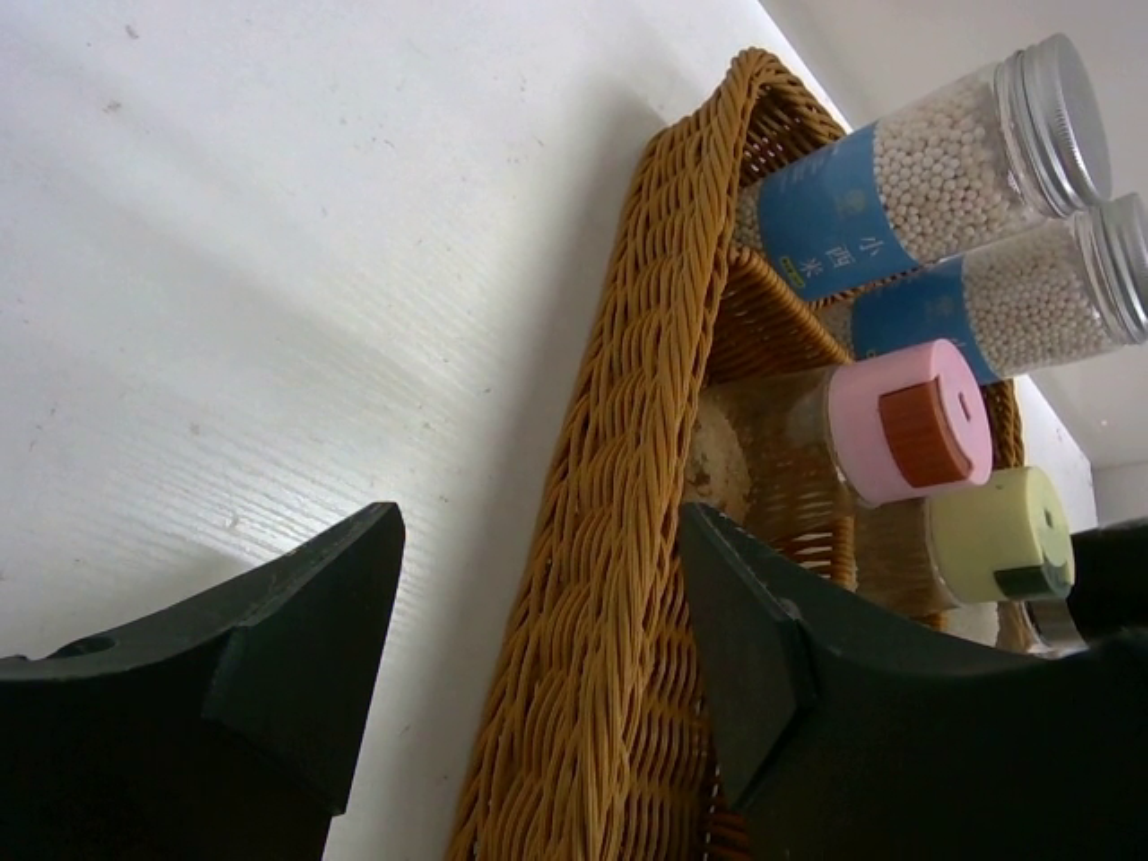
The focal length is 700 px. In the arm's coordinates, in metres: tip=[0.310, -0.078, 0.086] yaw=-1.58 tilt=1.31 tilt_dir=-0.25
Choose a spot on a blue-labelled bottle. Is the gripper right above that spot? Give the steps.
Blue-labelled bottle: at (998, 153)
Going straight down, the gripper lands at: (373, 561)
Gap right in the picture ≈ 0.135 m
Gap up in the picture ≈ 0.129 m
Picture right, in the arm's axes = (cos(yaw), sin(yaw)) = (cos(-1.58), sin(-1.58)) = (-0.009, -1.000)
Picture up, in the arm's axes = (-sin(yaw), cos(yaw)) = (1.000, -0.009)
Move = gap right · picture right + gap up · picture up = 0.135 · (-0.009, -1.000) + 0.129 · (1.000, -0.009) = (0.128, -0.136) m
Target = tip + move = (0.310, -0.078) + (0.128, -0.136) = (0.438, -0.214) m
Length of the move = √(0.128² + (-0.136)²) = 0.187 m
Lined up (within 0.02 m)? 0.187 ≥ 0.02, so no
